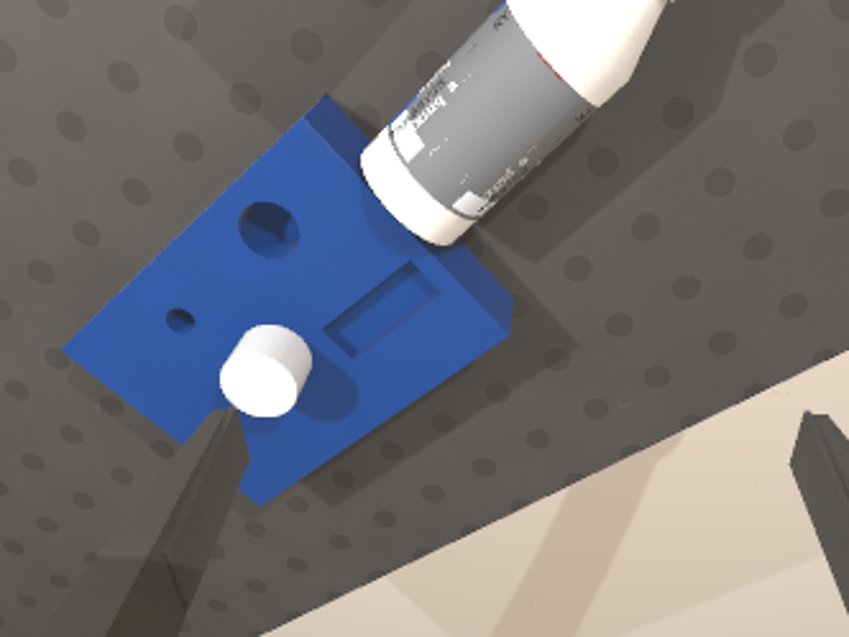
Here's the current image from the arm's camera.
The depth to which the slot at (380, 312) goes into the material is 0.7 cm.
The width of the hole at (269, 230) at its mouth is 2.4 cm.
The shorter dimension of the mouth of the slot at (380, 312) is 1.9 cm.
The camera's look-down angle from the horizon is 59 degrees.
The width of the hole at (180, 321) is 1.2 cm.
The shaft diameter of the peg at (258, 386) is 3.1 cm.
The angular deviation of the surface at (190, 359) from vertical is 90 degrees.
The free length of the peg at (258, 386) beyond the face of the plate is 2.2 cm.
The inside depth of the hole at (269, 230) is 1.6 cm.
